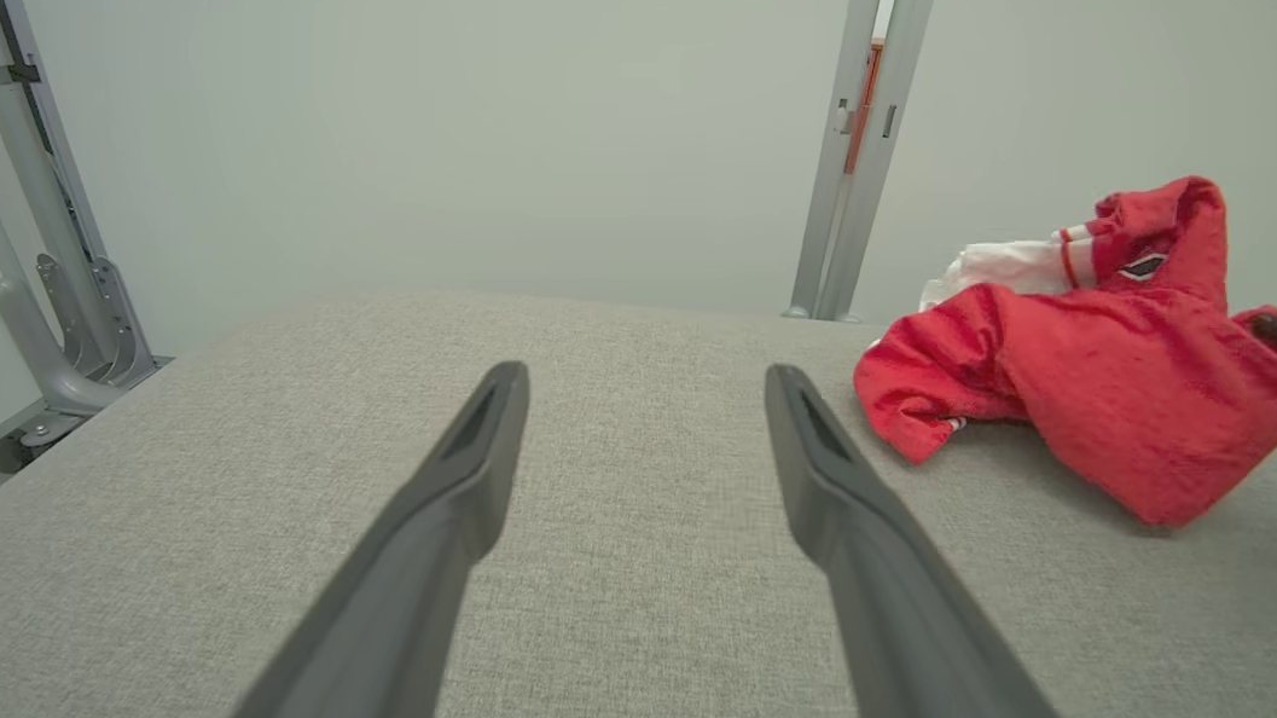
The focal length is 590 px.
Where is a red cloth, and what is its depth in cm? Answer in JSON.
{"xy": [1162, 398], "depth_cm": 26.4}
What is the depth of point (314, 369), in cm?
37.5
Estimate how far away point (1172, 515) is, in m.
0.26
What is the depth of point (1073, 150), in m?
0.65
